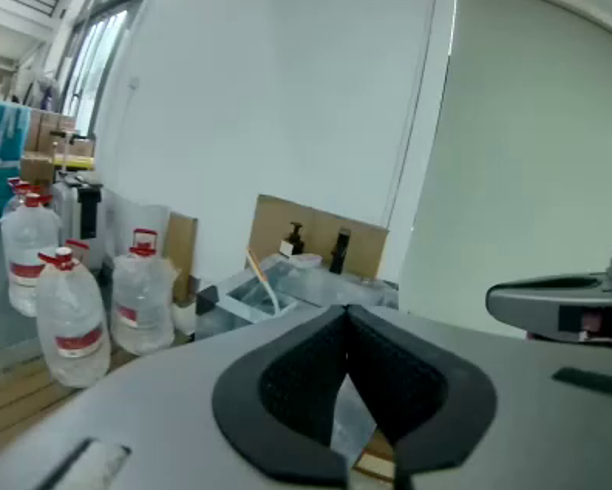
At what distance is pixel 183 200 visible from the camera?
4.096 feet

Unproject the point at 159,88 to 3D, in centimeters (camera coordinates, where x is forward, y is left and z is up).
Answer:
(119.4, 99.0, 94.5)

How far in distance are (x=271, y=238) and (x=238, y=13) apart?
1.303 meters

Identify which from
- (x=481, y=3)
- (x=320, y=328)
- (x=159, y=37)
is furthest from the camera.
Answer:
(x=159, y=37)

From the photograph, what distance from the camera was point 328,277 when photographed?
868 mm

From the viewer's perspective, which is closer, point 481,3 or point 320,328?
point 320,328

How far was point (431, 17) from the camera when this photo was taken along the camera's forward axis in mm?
632

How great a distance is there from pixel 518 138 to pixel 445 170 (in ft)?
1.315

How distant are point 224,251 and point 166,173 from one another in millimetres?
604

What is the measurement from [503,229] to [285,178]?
1.025m

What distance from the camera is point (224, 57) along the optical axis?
100.5cm

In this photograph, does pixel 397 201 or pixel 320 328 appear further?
pixel 397 201

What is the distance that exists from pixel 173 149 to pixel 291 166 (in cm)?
76.9

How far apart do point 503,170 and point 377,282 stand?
75.2 cm

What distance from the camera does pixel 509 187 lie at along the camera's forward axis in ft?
2.579

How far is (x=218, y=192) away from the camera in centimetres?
115.5

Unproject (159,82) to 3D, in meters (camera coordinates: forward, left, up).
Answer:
(1.189, 1.002, 0.993)

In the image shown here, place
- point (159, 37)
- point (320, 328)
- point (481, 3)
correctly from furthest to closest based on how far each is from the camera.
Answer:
point (159, 37) → point (481, 3) → point (320, 328)

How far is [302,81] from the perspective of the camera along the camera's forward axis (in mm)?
900

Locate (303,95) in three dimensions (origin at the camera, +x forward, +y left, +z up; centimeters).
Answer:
(91.2, 2.7, 66.9)

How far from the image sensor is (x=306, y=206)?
101.1cm

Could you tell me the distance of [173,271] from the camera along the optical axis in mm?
1062
